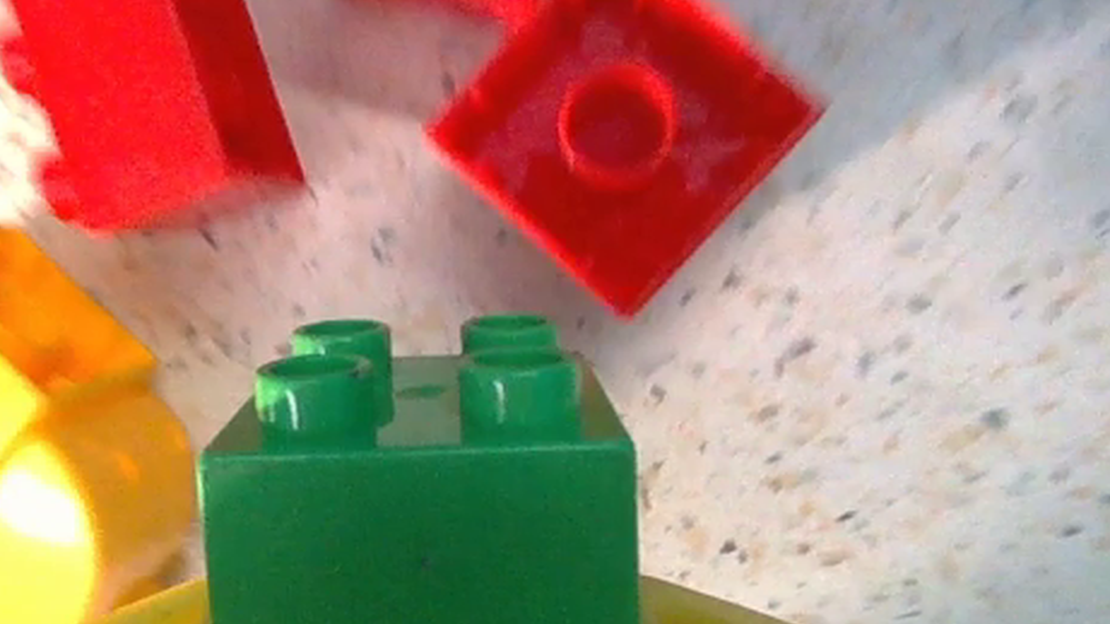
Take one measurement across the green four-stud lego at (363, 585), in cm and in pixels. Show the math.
Actual size: about 3.1 cm
Edges: (210, 589), (636, 578)
Apparent size = sqrt((636 - 210)^2 + (589 - 578)^2) = 426 px
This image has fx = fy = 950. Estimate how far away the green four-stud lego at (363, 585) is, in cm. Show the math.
Distance = focal length * actual size / apparent size = 950 * 3.1 / 426 = 6.9 cm
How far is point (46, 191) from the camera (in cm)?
10.9
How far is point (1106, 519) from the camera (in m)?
0.120
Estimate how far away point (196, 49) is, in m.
0.106
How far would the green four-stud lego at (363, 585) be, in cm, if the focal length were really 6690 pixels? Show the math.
Distance = focal length * actual size / apparent size = 6690 * 3.1 / 426 = 48.7 cm
